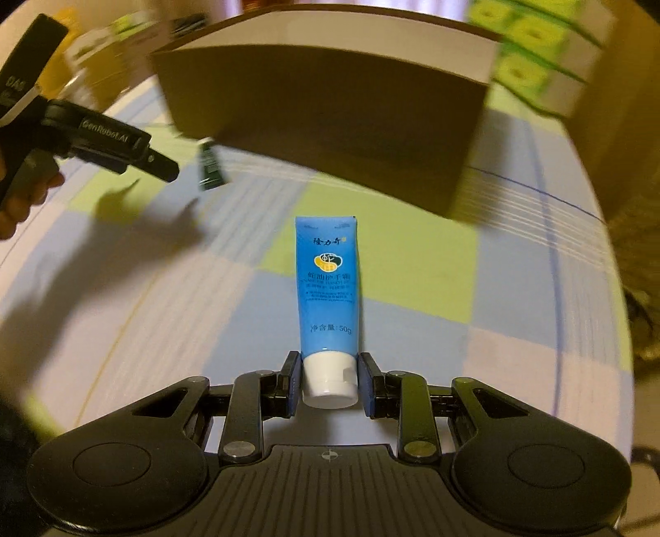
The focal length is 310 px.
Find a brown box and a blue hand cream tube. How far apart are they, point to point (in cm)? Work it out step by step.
Brown box: pixel (372, 97), depth: about 17.5 cm
Blue hand cream tube: pixel (326, 245), depth: about 16.2 cm
Offset in the image plane: about 10.7 cm
Depth offset = 17.5 - 16.2 = 1.3 cm
Straight-line distance = sqrt(offset in the image plane^2 + depth offset^2) = sqrt(10.7^2 + 1.3^2) = 10.8 cm
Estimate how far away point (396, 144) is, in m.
0.20
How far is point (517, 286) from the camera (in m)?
0.19
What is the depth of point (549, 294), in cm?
18.9
